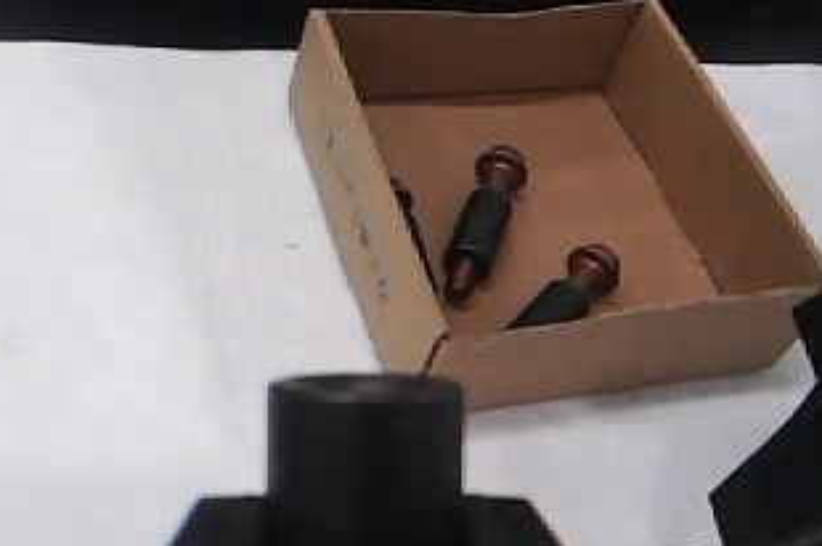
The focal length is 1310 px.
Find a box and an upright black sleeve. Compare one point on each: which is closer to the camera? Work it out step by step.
Box: pixel (627, 345), depth ≈ 42.8 cm
Upright black sleeve: pixel (361, 451), depth ≈ 10.7 cm
Compare the depths: 10.7 < 42.8
Closer to the camera: upright black sleeve
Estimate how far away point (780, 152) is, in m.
0.555
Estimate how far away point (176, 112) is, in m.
0.493
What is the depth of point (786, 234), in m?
0.457
